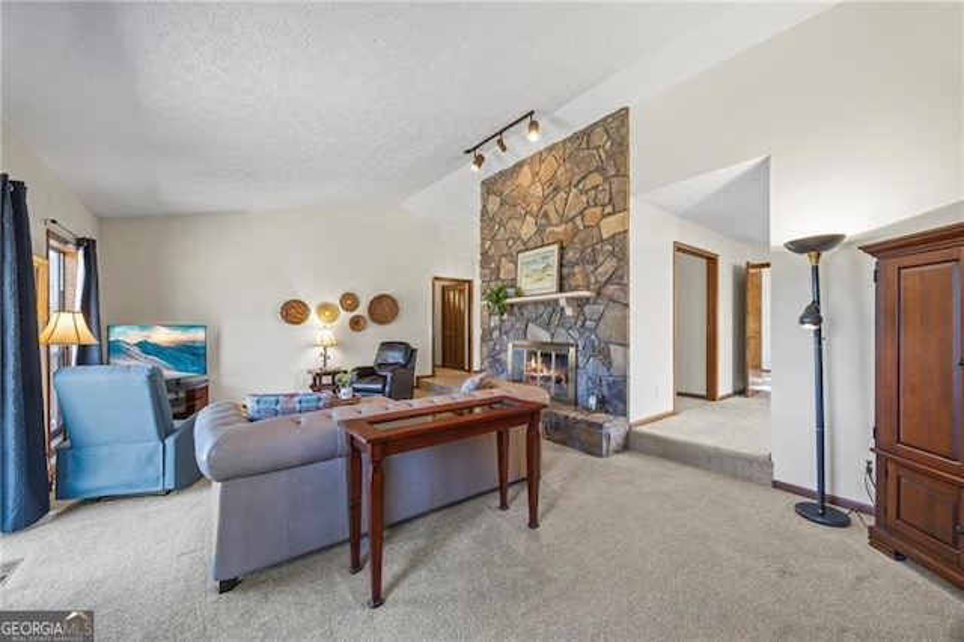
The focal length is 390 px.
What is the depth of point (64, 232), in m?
3.43
